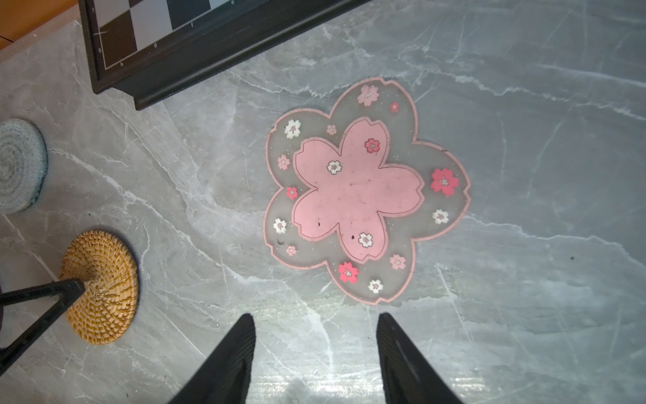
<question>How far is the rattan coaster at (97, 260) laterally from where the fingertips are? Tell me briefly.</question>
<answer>About 21.7 cm to the left.</answer>
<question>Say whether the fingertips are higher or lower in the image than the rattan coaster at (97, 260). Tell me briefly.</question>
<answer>The fingertips are lower in the image.</answer>
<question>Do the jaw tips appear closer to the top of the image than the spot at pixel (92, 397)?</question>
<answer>Yes.</answer>
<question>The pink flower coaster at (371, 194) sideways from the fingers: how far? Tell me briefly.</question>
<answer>Something like 4.4 cm to the right.</answer>
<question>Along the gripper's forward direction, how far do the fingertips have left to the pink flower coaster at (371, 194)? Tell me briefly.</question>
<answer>Around 9.1 cm to go.</answer>
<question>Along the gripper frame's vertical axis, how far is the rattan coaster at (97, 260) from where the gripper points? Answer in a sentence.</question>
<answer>The gripper should go 7.0 cm down.</answer>
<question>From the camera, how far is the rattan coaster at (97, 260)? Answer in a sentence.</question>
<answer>I'd estimate 22.9 cm.</answer>
